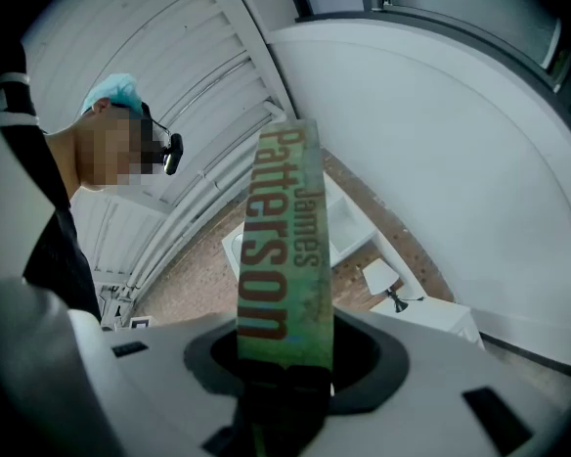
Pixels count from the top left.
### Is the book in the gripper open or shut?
Shut

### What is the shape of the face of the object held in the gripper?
A long rectangle

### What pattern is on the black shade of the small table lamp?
The lamp's shade is white and plain, not black

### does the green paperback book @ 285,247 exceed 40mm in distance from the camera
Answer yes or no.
Yes.

